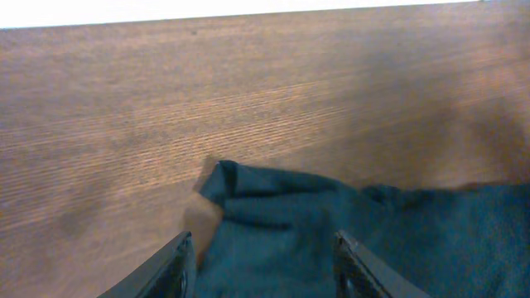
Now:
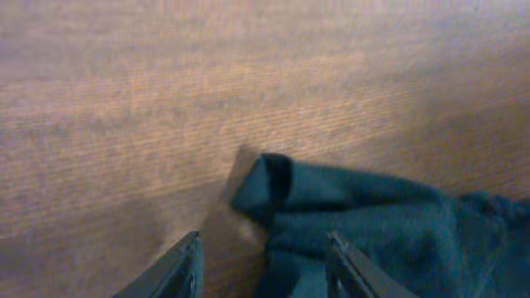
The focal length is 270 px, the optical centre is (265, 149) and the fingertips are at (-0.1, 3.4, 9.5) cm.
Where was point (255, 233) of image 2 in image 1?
[215, 212]
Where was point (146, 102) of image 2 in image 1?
[144, 128]
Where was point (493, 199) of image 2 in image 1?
[389, 190]
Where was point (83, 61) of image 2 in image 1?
[103, 103]
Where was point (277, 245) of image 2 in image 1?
[229, 219]
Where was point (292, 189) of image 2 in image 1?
[238, 183]
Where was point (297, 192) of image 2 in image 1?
[241, 185]
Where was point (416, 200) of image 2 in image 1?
[323, 191]
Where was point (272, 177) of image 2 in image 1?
[226, 176]
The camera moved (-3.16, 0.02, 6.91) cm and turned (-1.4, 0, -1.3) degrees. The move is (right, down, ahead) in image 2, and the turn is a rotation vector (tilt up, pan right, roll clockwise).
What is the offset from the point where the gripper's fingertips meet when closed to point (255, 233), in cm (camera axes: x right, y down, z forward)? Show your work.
In image 1: (215, 212)
Lens distortion: small
Corrected for the turn = (215, 212) rotated by (1.4, 0, 1.3) degrees = (214, 204)
Parallax in x = 214 - 255 = -41 px
Pixels from centre = 214 - 265 = -51 px
Depth = (focal length * move right - pixels from centre * move ahead) / parallax = (270 * (-3.16) - (-51) * 6.91) / (-41) = (-853.2 - (-352.41)) / (-41) = -500.79 / (-41) = 12.2 cm
Right of the camera = (x - centre x) * depth / focal length = (255 - 265) * 12.2 / 270 = -0.5 cm
Down from the camera = (y - centre y) * depth / focal length = (233 - 149) * 12.2 / 270 = 3.8 cm
Offset = (right, down, depth) - fingertips = (-0.5, 3.8, 12.2) - (-0.1, 3.4, 9.5) = (-0.4, 0.4, 2.7) cm
Between the fingers? no
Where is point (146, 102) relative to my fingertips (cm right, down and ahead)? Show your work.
In image 1: (144, 128)
Lens distortion: small
Corrected for the turn = (144, 128) rotated by (1.4, 0, 1.3) degrees = (144, 119)
Parallax in y = 119 - 102 = 17 px
Pixels from centre = 119 - 149 = -30 px
Depth = (focal length * move down - pixels from centre * move ahead) / parallax = (270 * 0.02 - (-30) * 6.91) / 17 = (5.4 - (-207.3)) / 17 = 212.7 / 17 = 12.5 cm
Right of the camera = (x - centre x) * depth / focal length = (146 - 265) * 12.5 / 270 = -5.5 cm
Down from the camera = (y - centre y) * depth / focal length = (102 - 149) * 12.5 / 270 = -2.2 cm
Offset = (right, down, depth) - fingertips = (-5.5, -2.2, 12.5) - (-0.1, 3.4, 9.5) = (-5.4, -5.6, 3.0) cm
Between the fingers? no
